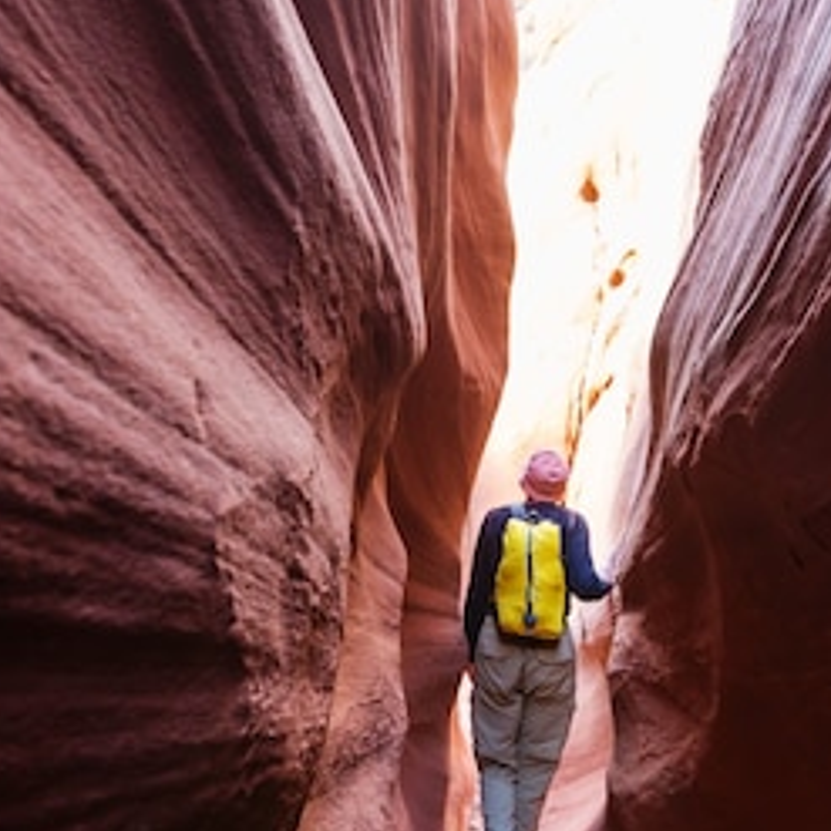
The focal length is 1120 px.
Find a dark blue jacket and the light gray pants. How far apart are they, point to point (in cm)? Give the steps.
Dark blue jacket: pixel (492, 556), depth ≈ 425.4 cm
Light gray pants: pixel (519, 735), depth ≈ 413.7 cm
Gap across the image ≈ 65.0 cm
Depth gap = 425.4 - 413.7 = 11.7 cm
Distance = sqrt(gap across the image^2 + depth gap^2) = sqrt(65.0^2 + 11.7^2) = 66.0 cm
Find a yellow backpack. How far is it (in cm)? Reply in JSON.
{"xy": [533, 576], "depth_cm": 418.3}
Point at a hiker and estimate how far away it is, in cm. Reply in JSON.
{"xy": [523, 664], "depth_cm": 417.3}
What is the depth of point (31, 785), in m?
1.408
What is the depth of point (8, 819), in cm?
138.9
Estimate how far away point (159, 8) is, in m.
1.659
